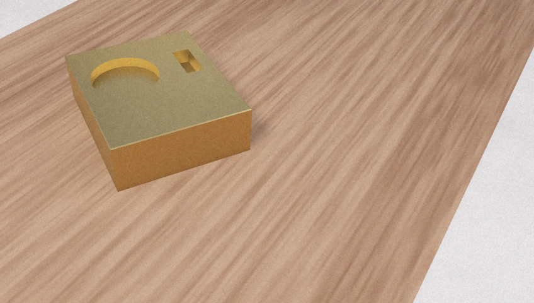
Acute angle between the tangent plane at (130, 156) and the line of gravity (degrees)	0°
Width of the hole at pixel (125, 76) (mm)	35 mm
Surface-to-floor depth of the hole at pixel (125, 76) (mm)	5 mm
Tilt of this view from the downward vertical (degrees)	48°
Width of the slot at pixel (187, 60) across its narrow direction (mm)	10 mm
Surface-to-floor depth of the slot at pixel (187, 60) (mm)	8 mm
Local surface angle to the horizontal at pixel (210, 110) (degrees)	0°
